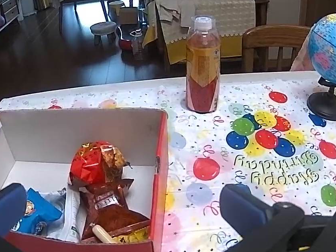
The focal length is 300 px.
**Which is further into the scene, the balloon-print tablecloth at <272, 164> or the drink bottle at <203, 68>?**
The drink bottle.

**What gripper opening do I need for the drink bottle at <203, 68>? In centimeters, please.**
~6.4 centimeters.

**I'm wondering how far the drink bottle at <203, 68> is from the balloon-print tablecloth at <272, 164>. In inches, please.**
~8.3 inches.

